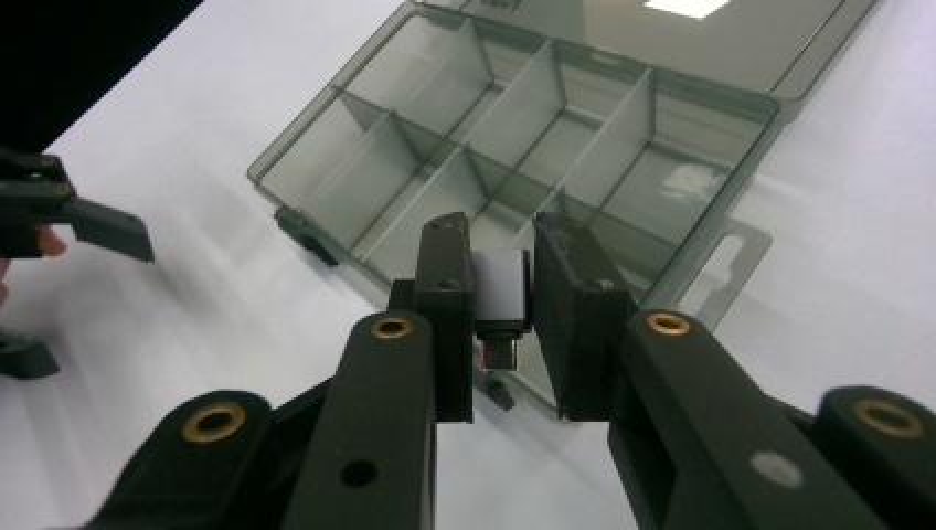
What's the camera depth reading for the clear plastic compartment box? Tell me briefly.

24.9 centimeters.

